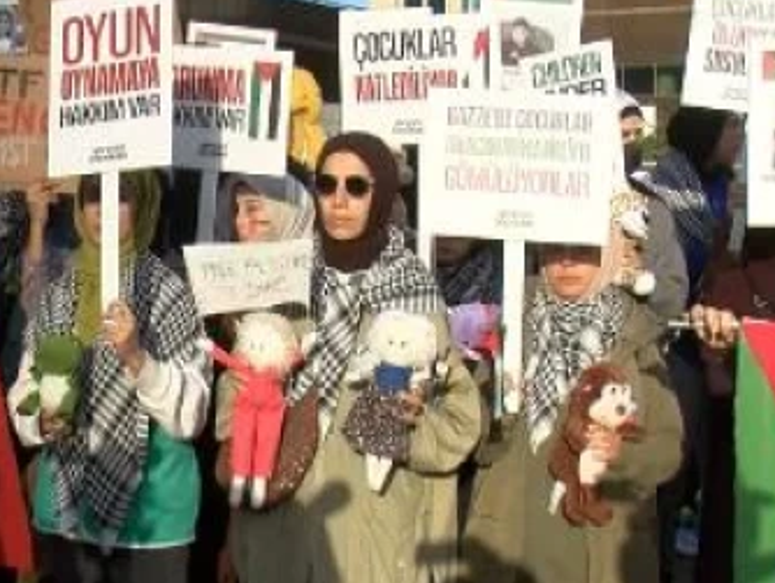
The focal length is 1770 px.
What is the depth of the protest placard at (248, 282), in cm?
482.0
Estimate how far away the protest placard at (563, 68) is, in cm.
735.9
